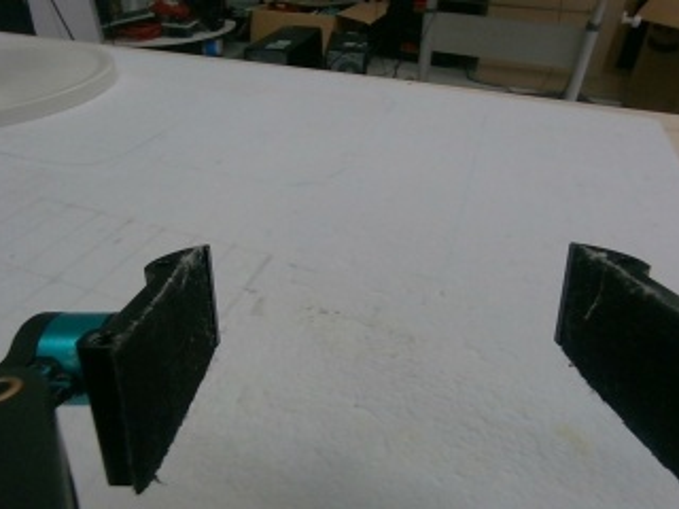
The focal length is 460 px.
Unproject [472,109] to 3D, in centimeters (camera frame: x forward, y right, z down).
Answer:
(35.4, 10.2, -11.2)

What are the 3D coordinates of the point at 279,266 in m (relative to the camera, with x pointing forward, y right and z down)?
(0.202, -0.027, 0.005)

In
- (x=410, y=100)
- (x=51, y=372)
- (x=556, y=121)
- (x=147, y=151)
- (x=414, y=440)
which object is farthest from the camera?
(x=410, y=100)

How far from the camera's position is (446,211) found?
0.239 metres

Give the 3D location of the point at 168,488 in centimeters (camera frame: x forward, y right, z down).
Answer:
(12.6, -4.7, 6.4)

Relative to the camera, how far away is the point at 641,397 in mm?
74

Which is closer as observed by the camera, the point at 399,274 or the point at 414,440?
the point at 414,440

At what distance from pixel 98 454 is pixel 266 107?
279 millimetres

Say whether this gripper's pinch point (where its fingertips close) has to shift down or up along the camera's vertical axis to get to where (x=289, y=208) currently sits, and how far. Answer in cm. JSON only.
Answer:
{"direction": "up", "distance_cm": 3.0}

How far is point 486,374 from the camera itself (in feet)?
0.517

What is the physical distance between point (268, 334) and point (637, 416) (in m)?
0.122

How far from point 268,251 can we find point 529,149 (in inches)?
7.52

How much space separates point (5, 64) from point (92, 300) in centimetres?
34.3

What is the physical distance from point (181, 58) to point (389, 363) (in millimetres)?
416

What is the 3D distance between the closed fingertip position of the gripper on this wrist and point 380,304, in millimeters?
73

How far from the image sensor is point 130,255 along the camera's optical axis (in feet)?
0.677

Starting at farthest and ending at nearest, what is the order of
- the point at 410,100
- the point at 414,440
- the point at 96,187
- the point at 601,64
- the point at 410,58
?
1. the point at 410,58
2. the point at 601,64
3. the point at 410,100
4. the point at 96,187
5. the point at 414,440

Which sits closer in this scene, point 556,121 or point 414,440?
point 414,440

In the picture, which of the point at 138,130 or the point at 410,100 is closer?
the point at 138,130

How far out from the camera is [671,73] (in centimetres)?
182.9

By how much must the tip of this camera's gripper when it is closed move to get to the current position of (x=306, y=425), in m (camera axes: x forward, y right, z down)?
(0.029, -0.019, 0.046)

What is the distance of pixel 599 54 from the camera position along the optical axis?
2.149 meters

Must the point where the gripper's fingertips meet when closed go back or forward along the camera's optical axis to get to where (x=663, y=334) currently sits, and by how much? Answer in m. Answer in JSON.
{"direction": "back", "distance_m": 0.044}

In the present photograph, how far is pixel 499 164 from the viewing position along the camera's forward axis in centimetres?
28.2

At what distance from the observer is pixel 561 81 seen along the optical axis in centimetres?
210.8

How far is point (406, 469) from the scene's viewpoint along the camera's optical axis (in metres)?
0.131

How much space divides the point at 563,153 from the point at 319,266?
192mm
